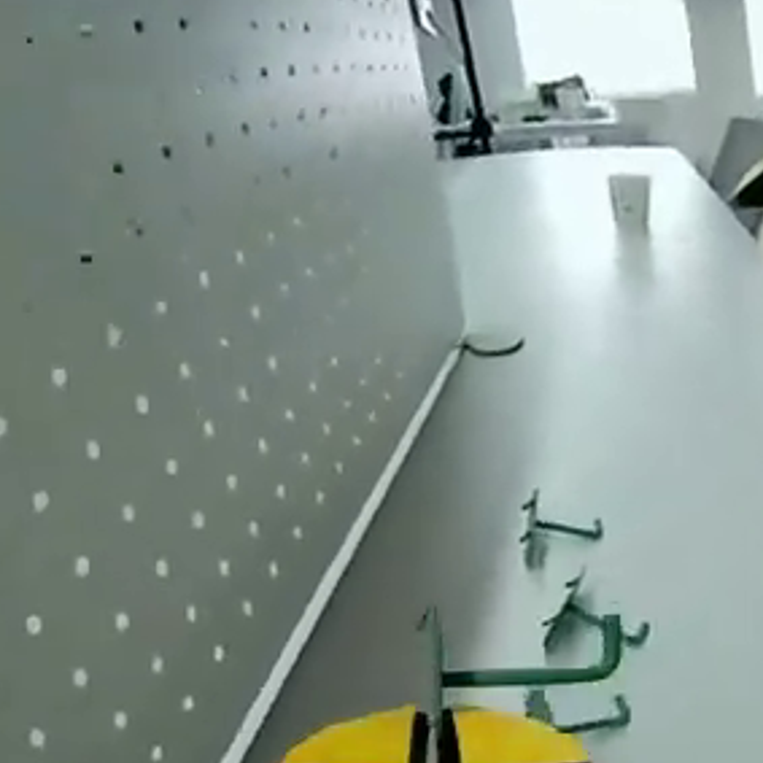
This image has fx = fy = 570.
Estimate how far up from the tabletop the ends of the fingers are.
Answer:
I'd estimate 4.6 in.
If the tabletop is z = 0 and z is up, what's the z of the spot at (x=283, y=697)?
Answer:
Its height is 0.0 in.
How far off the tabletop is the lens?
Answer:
The camera is at 9.0 in.
